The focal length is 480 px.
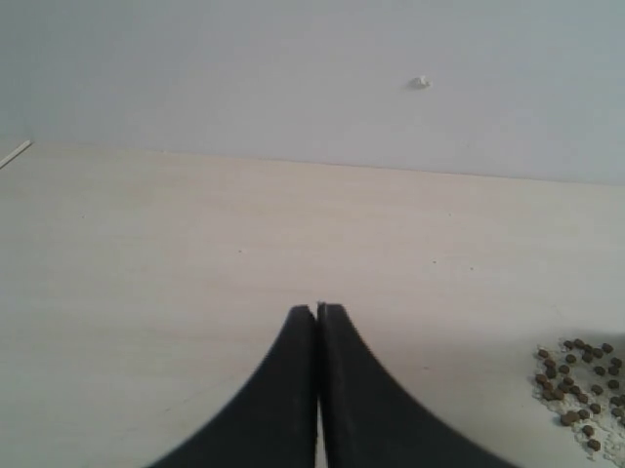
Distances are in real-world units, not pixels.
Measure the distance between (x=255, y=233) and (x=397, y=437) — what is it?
458 mm

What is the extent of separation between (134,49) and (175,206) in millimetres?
209

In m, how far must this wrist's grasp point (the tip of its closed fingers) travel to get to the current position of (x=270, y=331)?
0.28

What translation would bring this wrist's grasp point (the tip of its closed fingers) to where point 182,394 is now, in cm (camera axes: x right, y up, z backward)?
(-9.1, -9.4, -21.5)

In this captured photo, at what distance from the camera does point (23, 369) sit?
0.34 m

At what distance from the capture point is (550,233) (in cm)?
56.5

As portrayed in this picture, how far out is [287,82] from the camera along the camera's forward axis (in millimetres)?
619

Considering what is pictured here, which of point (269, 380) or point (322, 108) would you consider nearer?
point (269, 380)

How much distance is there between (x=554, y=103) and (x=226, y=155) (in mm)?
442

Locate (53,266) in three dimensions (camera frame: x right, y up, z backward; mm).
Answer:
(-236, -50, -445)

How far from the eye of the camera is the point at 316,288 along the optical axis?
1.461ft

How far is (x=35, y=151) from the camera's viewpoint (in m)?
0.65

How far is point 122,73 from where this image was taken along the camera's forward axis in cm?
61.8

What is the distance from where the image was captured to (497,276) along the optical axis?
48.3 centimetres

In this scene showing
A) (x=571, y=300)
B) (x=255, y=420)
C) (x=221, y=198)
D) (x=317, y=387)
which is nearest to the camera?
(x=255, y=420)

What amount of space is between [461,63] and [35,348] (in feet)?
1.77

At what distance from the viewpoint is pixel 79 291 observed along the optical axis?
1.374ft

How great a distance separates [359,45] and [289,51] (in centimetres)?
8.7

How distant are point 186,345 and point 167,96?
1.235ft

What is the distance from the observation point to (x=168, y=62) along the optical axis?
608mm

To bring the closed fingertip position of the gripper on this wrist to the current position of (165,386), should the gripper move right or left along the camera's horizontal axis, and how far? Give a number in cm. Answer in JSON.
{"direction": "left", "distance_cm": 10.3}

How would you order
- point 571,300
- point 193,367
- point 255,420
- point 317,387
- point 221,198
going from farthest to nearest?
point 221,198, point 571,300, point 193,367, point 317,387, point 255,420

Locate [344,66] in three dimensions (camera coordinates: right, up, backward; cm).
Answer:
(4.2, 18.3, -60.5)

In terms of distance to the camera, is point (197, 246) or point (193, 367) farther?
point (197, 246)

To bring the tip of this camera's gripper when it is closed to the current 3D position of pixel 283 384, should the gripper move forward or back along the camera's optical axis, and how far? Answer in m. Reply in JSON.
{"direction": "back", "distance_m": 0.039}

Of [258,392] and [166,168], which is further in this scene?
[166,168]

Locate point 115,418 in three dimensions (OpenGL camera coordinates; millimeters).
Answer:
(-127, -134, -316)
